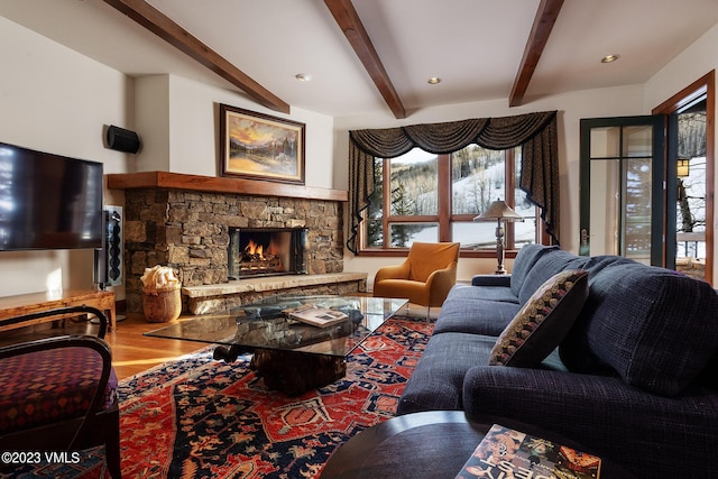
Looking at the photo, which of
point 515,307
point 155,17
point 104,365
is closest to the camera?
point 104,365

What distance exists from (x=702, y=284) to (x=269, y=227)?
4.26 meters

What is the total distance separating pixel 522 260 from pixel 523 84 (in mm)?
2136

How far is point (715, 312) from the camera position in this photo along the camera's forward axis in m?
0.91

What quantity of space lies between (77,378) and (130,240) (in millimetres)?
3240

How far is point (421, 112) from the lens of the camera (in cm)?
496

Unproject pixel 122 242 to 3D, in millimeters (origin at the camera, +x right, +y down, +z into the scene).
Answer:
(-2529, 36, 3965)

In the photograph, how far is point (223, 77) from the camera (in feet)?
12.4

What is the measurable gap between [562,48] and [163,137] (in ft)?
13.1

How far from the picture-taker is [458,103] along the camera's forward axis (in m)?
4.82

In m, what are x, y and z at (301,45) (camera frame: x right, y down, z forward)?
(-0.51, -1.72, 3.27)

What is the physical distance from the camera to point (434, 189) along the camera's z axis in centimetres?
509

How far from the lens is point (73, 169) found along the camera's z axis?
3.28m

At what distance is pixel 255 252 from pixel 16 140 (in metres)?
2.53

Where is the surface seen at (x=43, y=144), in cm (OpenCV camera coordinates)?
(-280, -84, 328)

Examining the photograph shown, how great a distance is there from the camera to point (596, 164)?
161 inches

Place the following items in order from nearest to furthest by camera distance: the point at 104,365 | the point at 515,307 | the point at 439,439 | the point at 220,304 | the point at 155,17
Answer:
the point at 439,439
the point at 104,365
the point at 515,307
the point at 155,17
the point at 220,304

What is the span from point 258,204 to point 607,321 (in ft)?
13.4

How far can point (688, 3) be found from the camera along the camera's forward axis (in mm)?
2688

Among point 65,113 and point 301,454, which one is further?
point 65,113

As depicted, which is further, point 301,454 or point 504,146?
point 504,146

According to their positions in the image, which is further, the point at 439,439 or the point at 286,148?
the point at 286,148

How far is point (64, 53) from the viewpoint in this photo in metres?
3.39
